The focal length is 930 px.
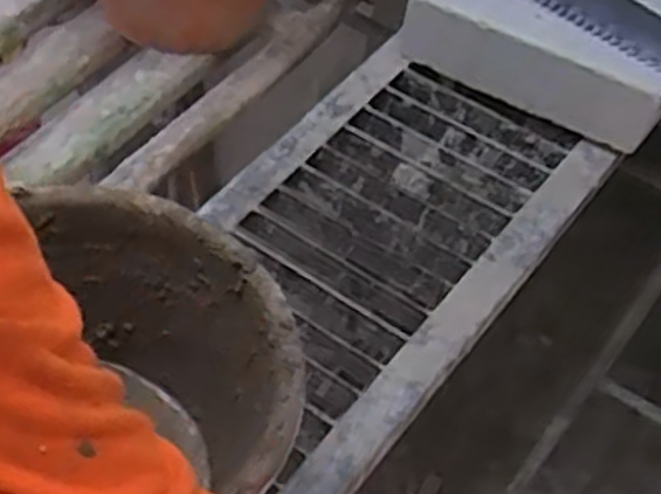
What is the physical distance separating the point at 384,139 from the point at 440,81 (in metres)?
0.104

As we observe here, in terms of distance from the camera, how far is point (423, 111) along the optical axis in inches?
39.04

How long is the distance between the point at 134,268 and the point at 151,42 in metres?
0.491

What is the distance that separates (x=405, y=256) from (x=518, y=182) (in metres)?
0.143

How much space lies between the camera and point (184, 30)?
1.030 meters

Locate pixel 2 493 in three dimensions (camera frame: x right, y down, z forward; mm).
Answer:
(-103, 77, 276)

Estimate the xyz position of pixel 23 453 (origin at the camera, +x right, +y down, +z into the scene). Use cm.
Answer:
(-9.6, 6.4, 27.7)

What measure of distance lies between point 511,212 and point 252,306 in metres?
0.393

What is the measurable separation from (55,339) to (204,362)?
395mm

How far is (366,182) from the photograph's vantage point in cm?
93.3

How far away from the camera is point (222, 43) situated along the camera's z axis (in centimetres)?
106.5

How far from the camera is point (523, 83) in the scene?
97.9cm

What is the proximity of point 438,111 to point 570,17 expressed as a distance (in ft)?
0.486

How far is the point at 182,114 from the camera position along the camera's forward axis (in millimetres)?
998

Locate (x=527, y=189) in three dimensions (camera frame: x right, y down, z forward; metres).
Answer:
(0.186, -0.053, 0.935)

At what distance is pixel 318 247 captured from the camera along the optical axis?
87.5 centimetres

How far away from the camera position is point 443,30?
0.986 m

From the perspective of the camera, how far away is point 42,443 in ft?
0.911
